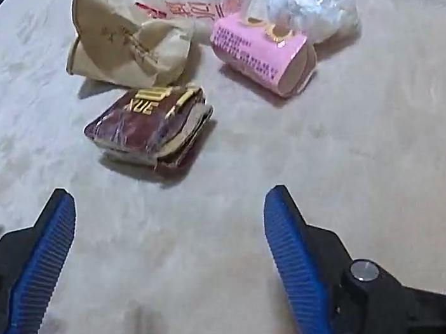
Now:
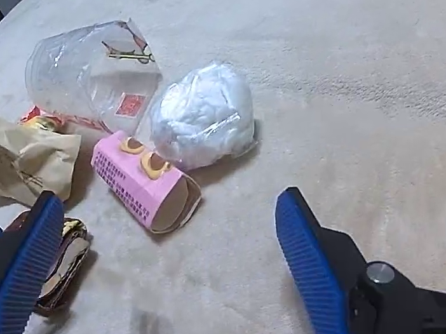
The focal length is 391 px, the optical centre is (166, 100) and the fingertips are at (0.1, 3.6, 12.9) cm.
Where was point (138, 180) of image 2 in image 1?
[265, 45]
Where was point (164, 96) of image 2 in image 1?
out of view
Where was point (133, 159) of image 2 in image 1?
[257, 29]
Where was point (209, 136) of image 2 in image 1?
[326, 12]
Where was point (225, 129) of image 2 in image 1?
[337, 9]
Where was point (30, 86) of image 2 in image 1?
out of view
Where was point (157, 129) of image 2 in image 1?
[277, 6]
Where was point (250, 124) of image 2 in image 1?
[354, 11]
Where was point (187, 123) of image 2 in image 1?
out of view
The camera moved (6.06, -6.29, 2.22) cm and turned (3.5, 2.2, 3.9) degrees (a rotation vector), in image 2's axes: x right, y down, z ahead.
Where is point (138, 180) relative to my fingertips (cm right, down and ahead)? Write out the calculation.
Same point in image 1: (265, 45)
Lens distortion: small
Corrected for the turn = (265, 45) rotated by (-3.5, -2.2, -3.9) degrees = (245, 64)
Disparity in y = 64 - 180 = -116 px
Pixels from centre = 64 - 100 = -36 px
Depth = (focal length * move down - pixels from centre * move ahead) / disparity = (391 * (-6.29) - (-36) * 2.22) / (-116) = (-2459.39 - (-79.92)) / (-116) = -2379.47 / (-116) = 20.5 cm
Right of the camera = (x - centre x) * depth / focal length = (138 - 166) * 20.5 / 391 = -1.5 cm
Down from the camera = (y - centre y) * depth / focal length = (180 - 100) * 20.5 / 391 = 4.2 cm
Offset = (right, down, depth) - fingertips = (-1.5, 4.2, 20.5) - (0.1, 3.6, 12.9) = (-1.6, 0.6, 7.6) cm
Between the fingers? no
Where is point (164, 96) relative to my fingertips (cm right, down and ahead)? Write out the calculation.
Same point in image 1: out of view, so can't triangulate
Depth: about 21.4 cm
Right of the camera = (x - centre x) * depth / focal length = (164 - 166) * 21.4 / 391 = -0.1 cm
Down from the camera = (y - centre y) * depth / focal length = (96 - 100) * 21.4 / 391 = -0.2 cm
Offset = (right, down, depth) - fingertips = (-0.1, -0.2, 21.4) - (0.1, 3.6, 12.9) = (-0.2, -3.8, 8.5) cm
Between the fingers? no
